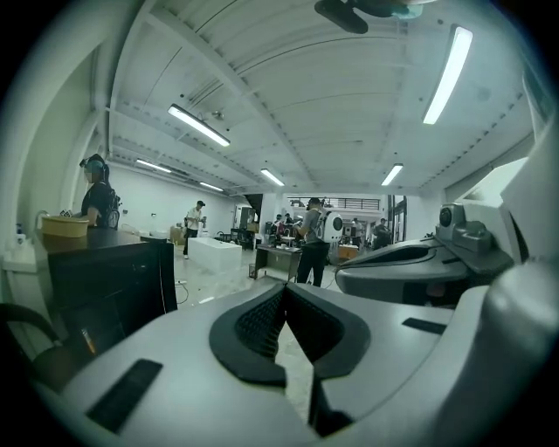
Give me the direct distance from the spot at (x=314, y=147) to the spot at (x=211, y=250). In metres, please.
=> 3.12
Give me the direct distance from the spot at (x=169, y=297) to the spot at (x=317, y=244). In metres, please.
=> 1.67
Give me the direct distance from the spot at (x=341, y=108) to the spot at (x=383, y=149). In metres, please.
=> 1.33
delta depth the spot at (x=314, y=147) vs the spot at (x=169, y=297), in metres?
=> 2.09
